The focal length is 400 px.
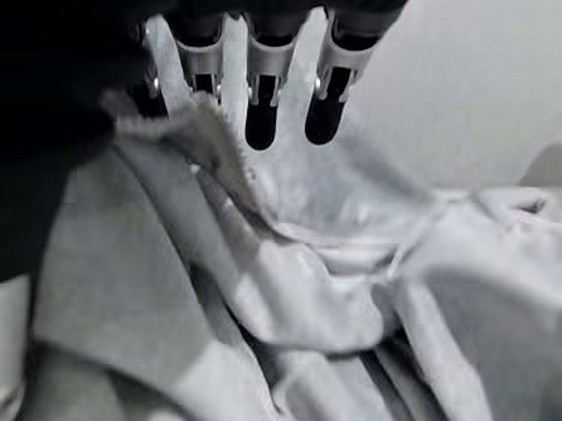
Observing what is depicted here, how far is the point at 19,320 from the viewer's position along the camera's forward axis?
0.079 metres

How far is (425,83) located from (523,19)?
9.7 cm

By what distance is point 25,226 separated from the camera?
0.061 meters

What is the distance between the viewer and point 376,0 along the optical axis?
0.087 metres

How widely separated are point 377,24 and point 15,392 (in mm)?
122

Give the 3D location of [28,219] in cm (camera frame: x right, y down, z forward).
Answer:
(-4.2, 0.2, 6.1)

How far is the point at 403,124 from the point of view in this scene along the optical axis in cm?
42.1

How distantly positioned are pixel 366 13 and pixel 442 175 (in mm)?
385

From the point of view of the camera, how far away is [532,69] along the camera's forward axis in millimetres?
417

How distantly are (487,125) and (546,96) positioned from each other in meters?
0.057

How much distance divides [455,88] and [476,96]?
0.076ft

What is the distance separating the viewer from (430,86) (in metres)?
0.410

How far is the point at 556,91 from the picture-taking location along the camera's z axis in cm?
42.7

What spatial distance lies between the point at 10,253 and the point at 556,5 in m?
0.481

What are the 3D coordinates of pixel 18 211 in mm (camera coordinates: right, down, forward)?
(-42, 0, 58)

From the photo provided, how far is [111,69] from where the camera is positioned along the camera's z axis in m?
0.058

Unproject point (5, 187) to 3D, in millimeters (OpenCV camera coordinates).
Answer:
(-41, -3, 55)

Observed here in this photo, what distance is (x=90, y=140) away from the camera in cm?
6.2
